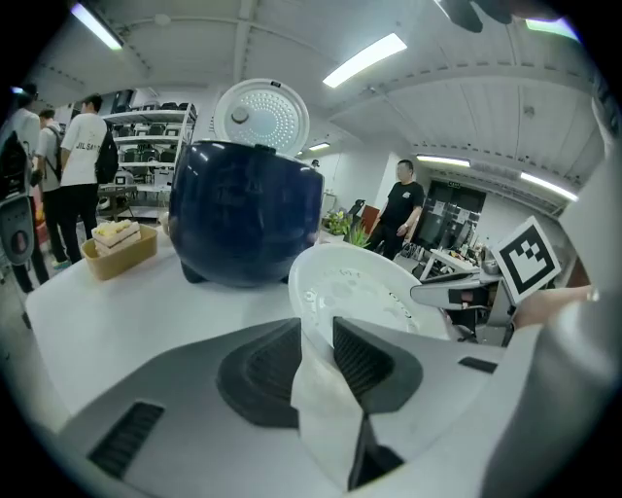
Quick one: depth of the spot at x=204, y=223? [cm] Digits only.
14.2
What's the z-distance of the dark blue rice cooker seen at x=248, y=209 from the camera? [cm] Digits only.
15.0
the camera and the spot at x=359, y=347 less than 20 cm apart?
yep
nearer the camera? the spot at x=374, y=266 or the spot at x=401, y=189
spot at x=374, y=266
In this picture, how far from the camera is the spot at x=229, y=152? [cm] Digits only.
12.4
